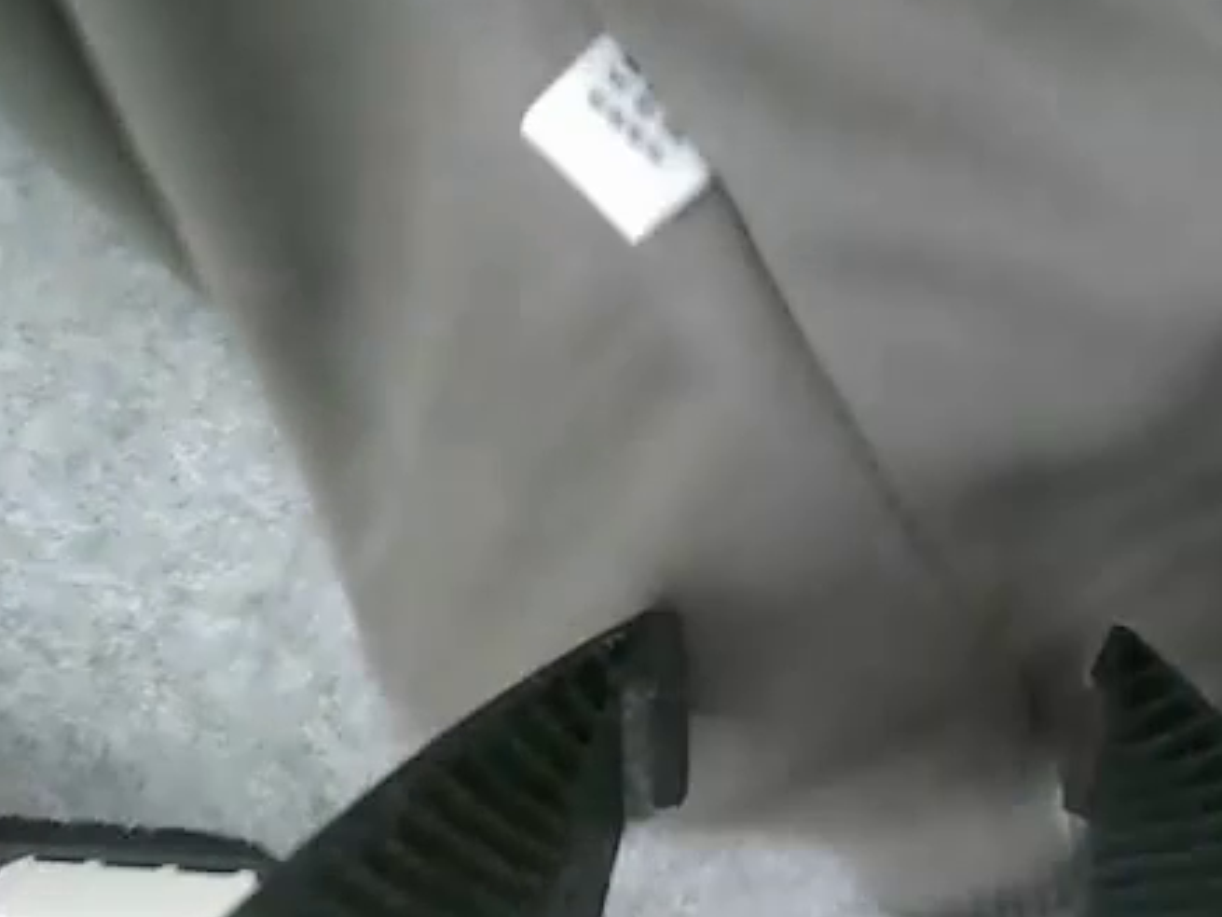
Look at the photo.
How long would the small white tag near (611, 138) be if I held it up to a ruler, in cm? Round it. Around 2 centimetres long.
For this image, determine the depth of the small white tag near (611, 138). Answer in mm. Roughly 144 millimetres from the viewpoint.
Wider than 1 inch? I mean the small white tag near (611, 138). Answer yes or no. no
